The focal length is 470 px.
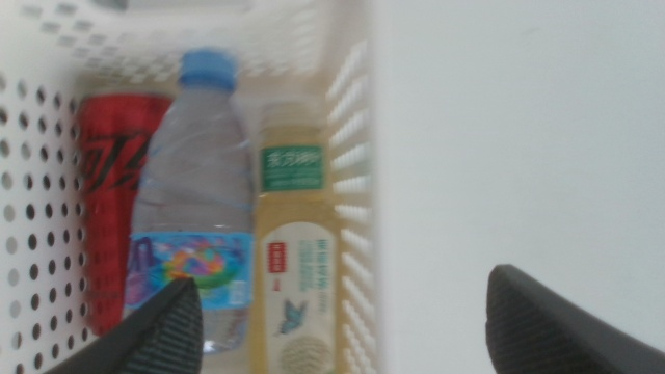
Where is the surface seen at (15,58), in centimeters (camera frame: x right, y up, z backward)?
(-14.6, 5.9, -21.8)

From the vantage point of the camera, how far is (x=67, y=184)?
265 millimetres

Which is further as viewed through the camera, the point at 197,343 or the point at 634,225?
the point at 634,225

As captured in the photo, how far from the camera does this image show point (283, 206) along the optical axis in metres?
0.266

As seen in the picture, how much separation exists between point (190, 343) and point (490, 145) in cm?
27.8

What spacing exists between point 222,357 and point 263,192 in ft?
0.296

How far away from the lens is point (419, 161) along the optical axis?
33.3cm

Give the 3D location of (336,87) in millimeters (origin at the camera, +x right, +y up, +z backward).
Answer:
(3, 68, -324)

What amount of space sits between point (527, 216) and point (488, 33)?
134 mm

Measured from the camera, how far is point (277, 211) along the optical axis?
0.868ft

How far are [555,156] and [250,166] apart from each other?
22.2 centimetres

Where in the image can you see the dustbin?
(353, 124)

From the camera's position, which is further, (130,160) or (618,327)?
(618,327)

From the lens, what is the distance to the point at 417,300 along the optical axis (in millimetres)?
327

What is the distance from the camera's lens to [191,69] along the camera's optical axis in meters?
0.251

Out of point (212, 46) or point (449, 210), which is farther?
point (449, 210)

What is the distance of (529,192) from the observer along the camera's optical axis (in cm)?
33.7

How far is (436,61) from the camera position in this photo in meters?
0.338
